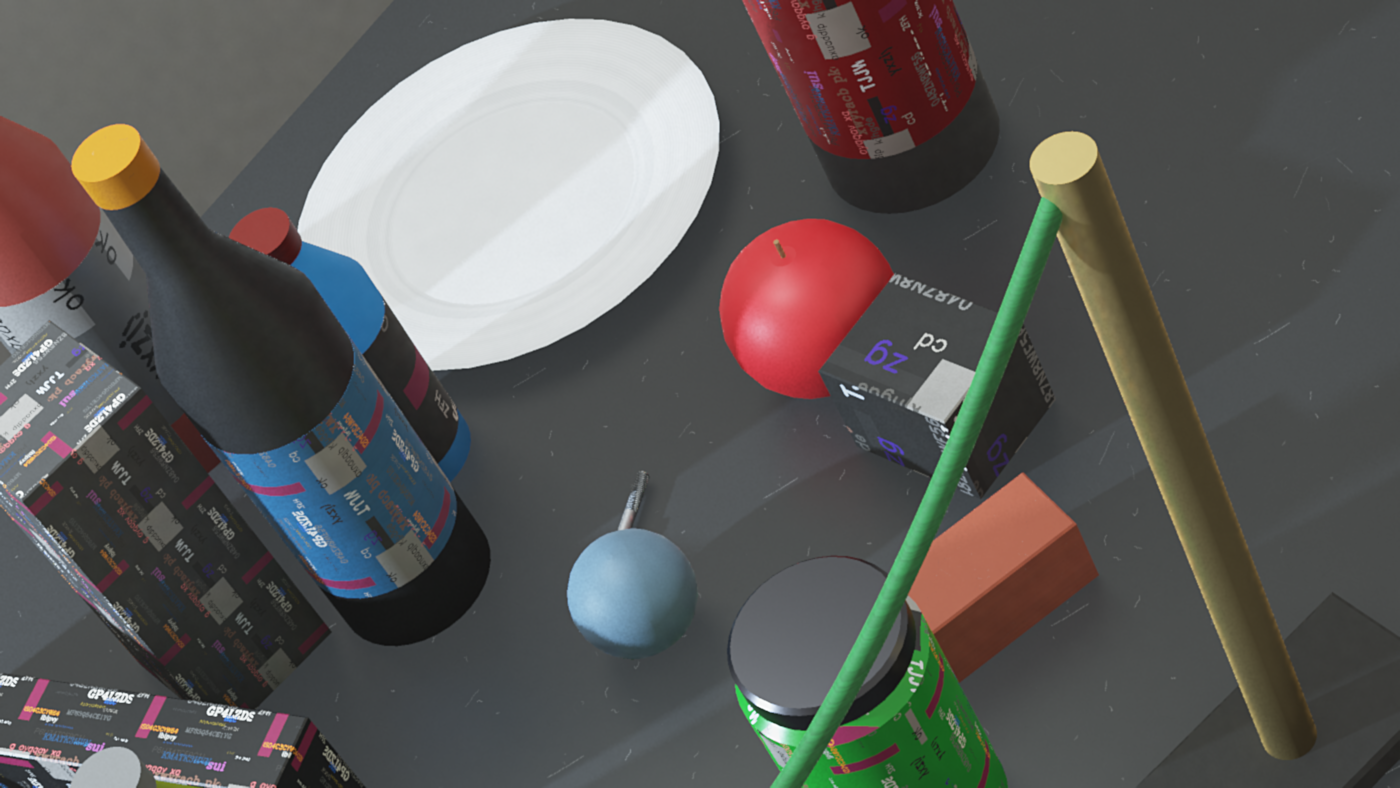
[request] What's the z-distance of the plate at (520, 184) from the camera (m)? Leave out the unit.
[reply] 1.58
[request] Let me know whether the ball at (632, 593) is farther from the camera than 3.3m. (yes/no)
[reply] No
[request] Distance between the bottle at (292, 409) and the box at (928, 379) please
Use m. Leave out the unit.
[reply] 0.27
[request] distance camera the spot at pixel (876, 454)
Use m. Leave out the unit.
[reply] 1.40
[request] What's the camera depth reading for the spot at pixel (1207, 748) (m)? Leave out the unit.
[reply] 1.23
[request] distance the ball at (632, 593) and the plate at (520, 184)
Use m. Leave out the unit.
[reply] 0.32
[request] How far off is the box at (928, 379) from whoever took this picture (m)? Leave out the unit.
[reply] 1.34
